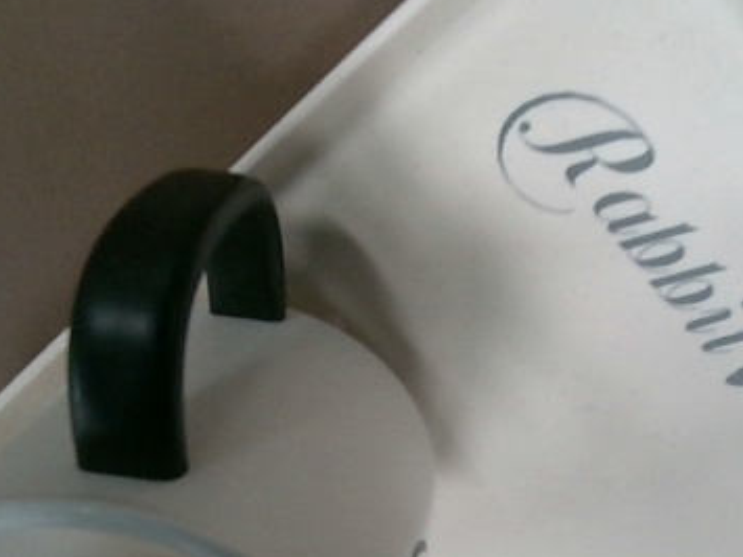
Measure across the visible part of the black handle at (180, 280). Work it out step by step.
Actual span ≈ 5.0 cm
Opposite edges: (161, 481), (192, 168)
Span in pixels = sqrt((192 - 161)^2 + (481 - 168)^2) = 315 px
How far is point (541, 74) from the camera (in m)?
0.159
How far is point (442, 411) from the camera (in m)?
0.196
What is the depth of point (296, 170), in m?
0.170
